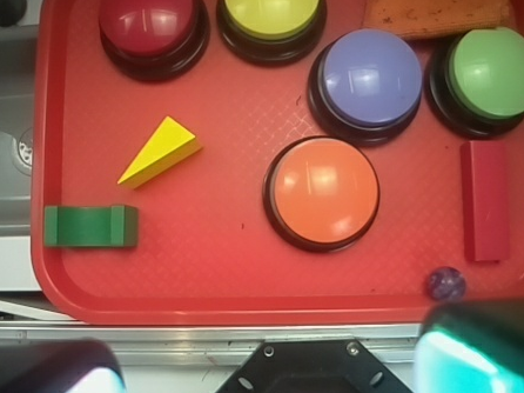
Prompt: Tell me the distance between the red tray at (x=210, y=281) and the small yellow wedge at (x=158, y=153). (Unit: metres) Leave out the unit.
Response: 0.100

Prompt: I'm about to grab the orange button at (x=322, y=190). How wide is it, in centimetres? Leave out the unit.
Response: 7.9

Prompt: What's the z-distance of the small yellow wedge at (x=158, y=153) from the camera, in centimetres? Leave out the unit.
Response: 27.0

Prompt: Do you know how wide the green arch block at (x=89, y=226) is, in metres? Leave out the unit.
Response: 0.029

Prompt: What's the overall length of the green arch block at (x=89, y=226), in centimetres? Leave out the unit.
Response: 6.6

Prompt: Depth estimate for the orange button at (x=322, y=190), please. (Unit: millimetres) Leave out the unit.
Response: 264

